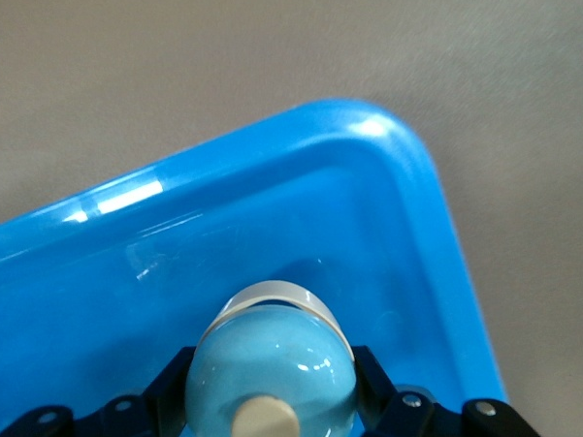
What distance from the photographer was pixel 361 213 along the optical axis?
0.530 feet

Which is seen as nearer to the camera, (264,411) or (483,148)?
(264,411)

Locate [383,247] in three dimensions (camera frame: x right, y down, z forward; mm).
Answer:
(40, 13, 162)

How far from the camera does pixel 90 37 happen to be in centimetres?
16.4

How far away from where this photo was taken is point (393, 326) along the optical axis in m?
0.168

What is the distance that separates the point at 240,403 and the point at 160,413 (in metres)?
0.027

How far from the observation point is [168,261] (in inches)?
6.78

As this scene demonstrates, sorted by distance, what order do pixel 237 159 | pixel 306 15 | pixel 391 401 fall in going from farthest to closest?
1. pixel 306 15
2. pixel 237 159
3. pixel 391 401

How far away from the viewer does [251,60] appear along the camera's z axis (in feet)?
0.526

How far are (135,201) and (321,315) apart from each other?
8.0 centimetres

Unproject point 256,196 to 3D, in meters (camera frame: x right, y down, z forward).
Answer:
(-0.015, -0.010, 0.164)

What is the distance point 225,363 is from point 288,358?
19mm

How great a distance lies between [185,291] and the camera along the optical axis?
17.4cm

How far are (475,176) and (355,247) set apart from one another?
0.198 feet

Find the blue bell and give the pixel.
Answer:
(269, 380)

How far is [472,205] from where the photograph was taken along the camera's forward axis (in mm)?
162

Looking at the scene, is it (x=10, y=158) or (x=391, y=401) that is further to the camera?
(x=10, y=158)

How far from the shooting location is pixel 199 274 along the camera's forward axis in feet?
0.565
